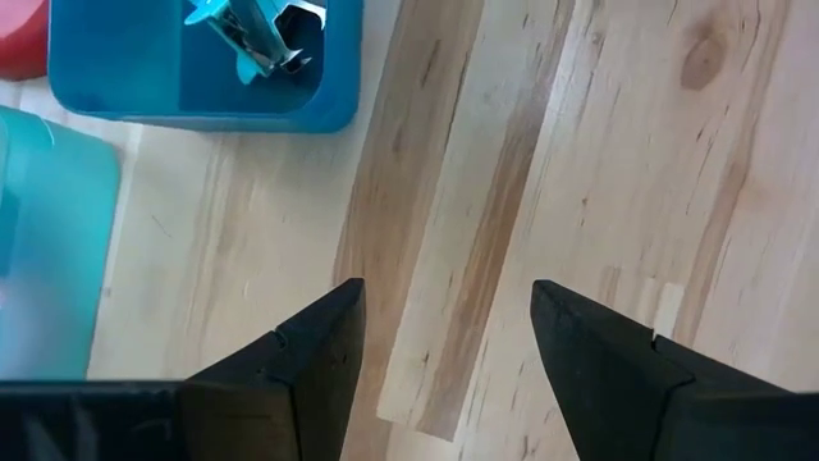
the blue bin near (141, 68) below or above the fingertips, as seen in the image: Above
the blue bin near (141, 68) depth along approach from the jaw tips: 0.137 meters
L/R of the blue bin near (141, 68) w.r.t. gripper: Left
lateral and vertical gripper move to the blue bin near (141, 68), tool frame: Left by 0.154 meters, up by 0.064 meters
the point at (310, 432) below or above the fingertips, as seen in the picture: Below
